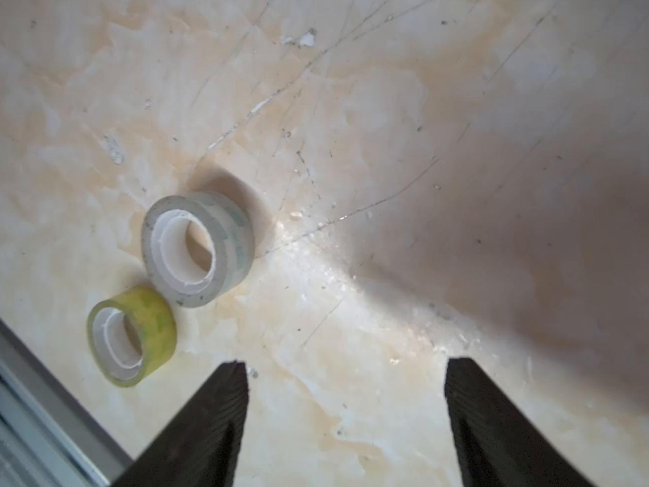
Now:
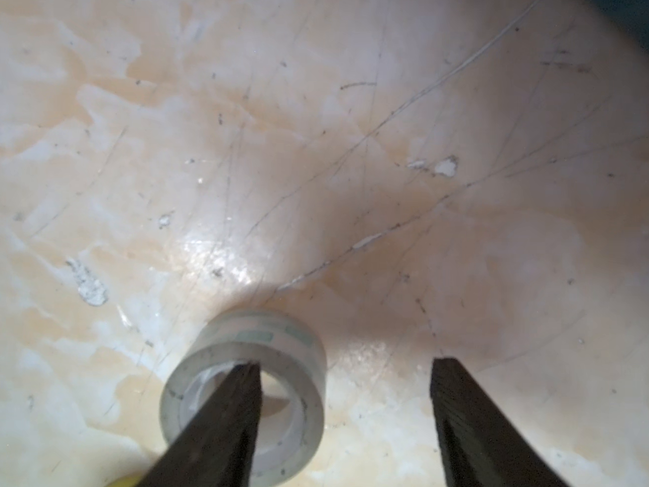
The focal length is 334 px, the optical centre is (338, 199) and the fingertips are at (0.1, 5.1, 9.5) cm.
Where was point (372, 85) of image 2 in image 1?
out of view
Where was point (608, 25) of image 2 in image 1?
out of view
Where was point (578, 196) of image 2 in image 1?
[416, 46]
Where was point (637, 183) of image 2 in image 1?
[472, 26]
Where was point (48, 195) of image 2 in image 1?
[96, 94]
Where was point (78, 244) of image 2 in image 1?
[109, 124]
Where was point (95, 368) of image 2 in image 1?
[119, 207]
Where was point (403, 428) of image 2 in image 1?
[298, 264]
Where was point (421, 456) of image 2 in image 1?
[312, 291]
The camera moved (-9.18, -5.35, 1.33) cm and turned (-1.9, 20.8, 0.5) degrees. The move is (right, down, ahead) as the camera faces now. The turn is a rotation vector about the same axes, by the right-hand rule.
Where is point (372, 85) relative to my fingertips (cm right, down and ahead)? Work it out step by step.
Same point in image 1: out of view, so can't triangulate
Depth ≈ 9.9 cm
Right of the camera ≈ 1.0 cm
Down from the camera ≈ -3.2 cm
Offset = (right, down, depth) - fingertips = (1.0, -3.2, 9.9) - (0.1, 5.1, 9.5) = (0.9, -8.3, 0.4) cm
Is that point where the fingertips would close? no
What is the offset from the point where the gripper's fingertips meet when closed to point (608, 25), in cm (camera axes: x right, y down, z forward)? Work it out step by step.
Same point in image 1: out of view, so can't triangulate
Depth ≈ 9.7 cm
Right of the camera ≈ 7.9 cm
Down from the camera ≈ -4.7 cm
Offset = (right, down, depth) - fingertips = (7.9, -4.7, 9.7) - (0.1, 5.1, 9.5) = (7.8, -9.8, 0.2) cm
Is that point where the fingertips would close? no
